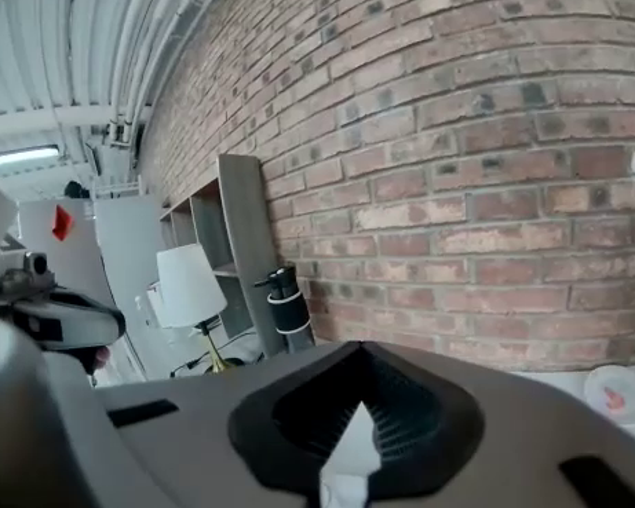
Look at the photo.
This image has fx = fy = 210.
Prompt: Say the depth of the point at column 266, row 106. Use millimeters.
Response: around 544 millimeters

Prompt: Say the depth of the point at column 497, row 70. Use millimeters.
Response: around 181 millimeters

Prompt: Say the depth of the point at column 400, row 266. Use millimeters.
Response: around 399 millimeters

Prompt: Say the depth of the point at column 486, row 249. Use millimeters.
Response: around 279 millimeters

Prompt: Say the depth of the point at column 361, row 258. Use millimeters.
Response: around 457 millimeters

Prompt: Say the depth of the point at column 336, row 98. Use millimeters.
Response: around 392 millimeters

